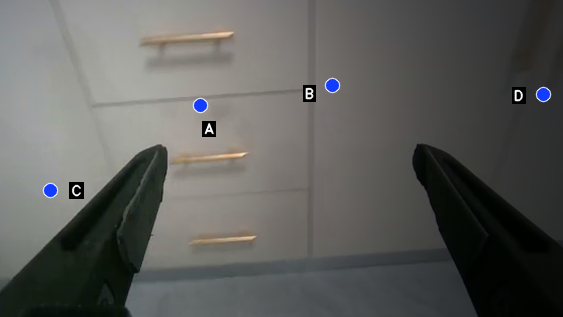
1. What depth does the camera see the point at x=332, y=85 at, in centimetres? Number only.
63.5
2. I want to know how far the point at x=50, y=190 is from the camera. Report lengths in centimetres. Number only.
69.9
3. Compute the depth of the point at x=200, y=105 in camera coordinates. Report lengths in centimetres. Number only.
62.3
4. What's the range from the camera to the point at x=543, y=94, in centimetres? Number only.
69.4
